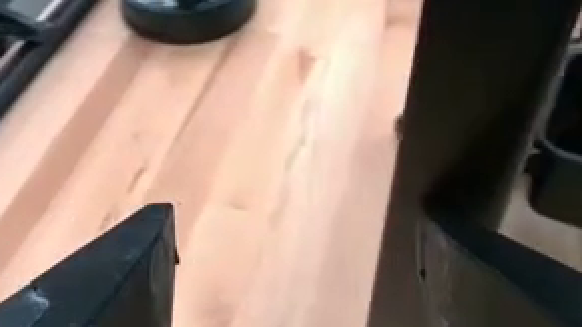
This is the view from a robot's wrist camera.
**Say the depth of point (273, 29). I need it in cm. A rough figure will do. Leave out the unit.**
59

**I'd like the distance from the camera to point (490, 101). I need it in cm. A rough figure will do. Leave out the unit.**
10

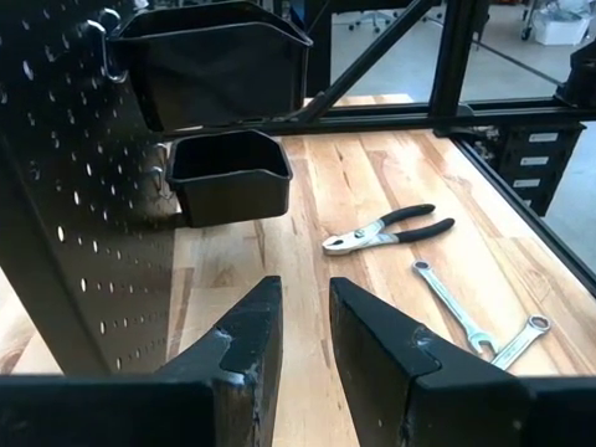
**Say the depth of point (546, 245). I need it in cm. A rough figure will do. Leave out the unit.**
41

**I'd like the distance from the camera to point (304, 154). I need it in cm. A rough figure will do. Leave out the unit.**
58

